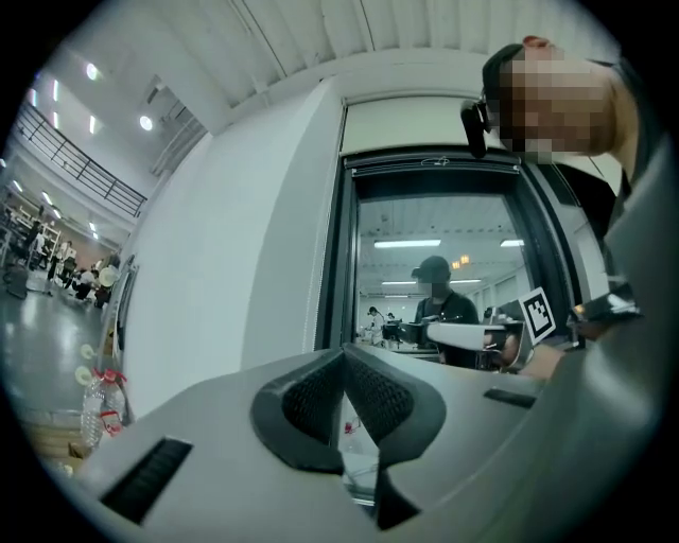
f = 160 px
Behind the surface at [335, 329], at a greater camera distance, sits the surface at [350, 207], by 0.14 m.
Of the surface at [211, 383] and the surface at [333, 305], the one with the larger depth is the surface at [333, 305].
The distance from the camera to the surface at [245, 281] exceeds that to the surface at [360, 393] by 0.20 m.
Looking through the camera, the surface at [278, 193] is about 0.34 m away.
